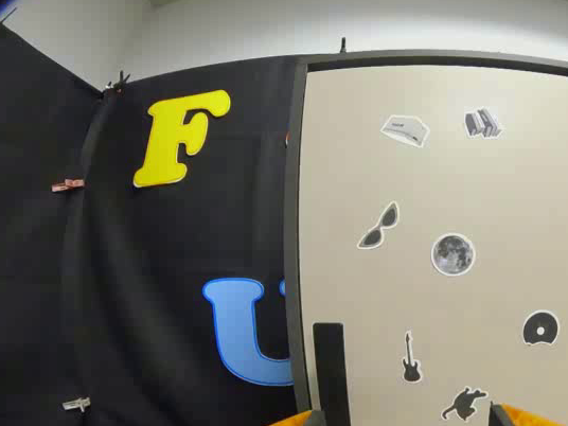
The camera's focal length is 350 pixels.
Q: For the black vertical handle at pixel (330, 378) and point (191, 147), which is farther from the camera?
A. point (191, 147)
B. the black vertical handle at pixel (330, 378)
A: A.
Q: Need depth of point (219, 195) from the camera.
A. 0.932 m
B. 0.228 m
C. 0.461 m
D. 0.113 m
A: A.
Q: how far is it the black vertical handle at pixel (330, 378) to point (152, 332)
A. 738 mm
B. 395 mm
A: A.
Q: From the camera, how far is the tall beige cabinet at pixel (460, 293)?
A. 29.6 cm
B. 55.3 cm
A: A.
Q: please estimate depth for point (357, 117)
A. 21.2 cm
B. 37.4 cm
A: B.
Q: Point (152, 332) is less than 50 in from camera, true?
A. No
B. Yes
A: B.
